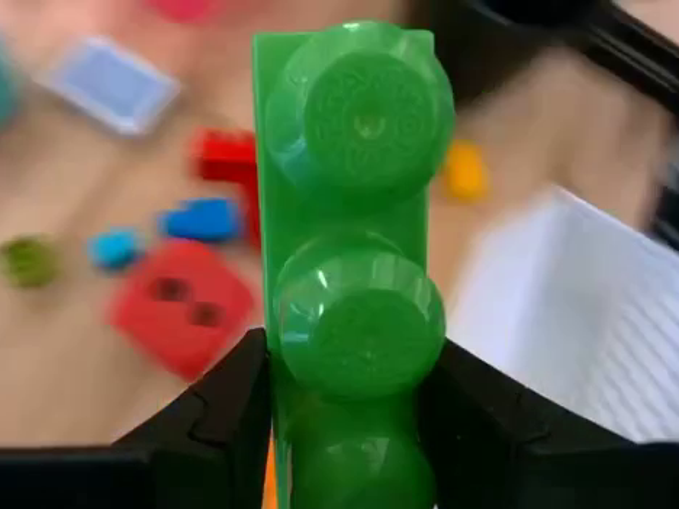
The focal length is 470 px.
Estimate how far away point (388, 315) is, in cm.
7.4
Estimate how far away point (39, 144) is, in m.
0.40
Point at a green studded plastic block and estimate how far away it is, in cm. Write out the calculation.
Position in the image: (353, 218)
Opposite edges: (264, 278), (426, 270)
Apparent span = √((426 - 264)² + (278 - 270)²) = 162 px
True span ≈ 3.0 cm
Distance = focal length · true span / apparent span = 470 · 3.0 / 162 = 8.7 cm
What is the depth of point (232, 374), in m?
0.08
